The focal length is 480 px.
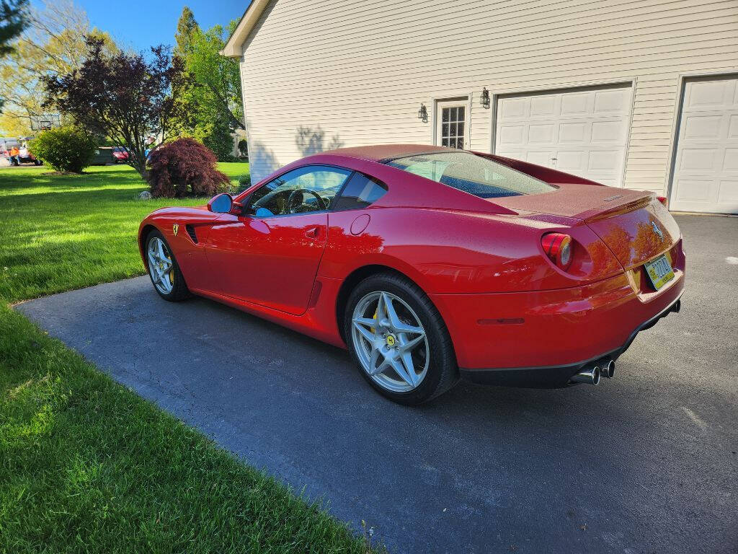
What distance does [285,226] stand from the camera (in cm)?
308

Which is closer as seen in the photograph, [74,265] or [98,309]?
[98,309]

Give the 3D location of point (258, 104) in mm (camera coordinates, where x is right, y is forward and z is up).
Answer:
(-3571, 15492, 5572)

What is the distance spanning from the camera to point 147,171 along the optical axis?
1361cm

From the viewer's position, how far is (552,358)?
206 centimetres

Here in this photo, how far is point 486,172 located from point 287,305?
60.7 inches

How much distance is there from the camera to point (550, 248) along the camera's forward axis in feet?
6.59

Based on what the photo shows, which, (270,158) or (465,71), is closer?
(465,71)

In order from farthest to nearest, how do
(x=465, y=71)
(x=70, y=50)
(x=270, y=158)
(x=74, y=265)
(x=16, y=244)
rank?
(x=70, y=50) → (x=270, y=158) → (x=465, y=71) → (x=16, y=244) → (x=74, y=265)

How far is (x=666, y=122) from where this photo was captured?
8617 mm

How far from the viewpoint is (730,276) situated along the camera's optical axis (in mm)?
4789

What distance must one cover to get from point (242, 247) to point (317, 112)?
11.5 meters

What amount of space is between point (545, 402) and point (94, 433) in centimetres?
231

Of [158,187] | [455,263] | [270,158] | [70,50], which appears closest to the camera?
[455,263]

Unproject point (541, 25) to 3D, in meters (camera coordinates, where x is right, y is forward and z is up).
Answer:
(3.42, 9.51, 4.98)

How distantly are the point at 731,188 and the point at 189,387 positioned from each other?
30.8 ft

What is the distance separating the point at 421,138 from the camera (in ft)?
39.1

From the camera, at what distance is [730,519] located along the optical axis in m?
1.77

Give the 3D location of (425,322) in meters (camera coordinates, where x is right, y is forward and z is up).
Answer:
(0.28, 2.35, -0.22)

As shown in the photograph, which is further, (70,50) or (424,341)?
(70,50)

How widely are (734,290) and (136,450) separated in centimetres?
494

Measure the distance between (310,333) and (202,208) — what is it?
5.34 feet

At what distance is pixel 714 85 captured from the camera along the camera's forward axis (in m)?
8.16
